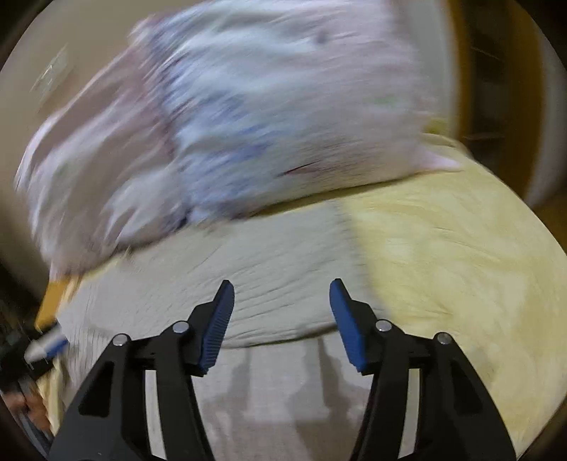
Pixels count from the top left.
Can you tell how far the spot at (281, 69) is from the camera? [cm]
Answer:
21 cm
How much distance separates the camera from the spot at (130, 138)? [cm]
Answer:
25 cm
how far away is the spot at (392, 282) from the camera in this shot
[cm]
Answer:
19 cm
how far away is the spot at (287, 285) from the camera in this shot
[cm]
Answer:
21 cm
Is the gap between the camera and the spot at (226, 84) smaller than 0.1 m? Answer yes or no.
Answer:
No
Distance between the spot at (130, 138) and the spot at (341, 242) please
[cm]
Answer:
34 cm
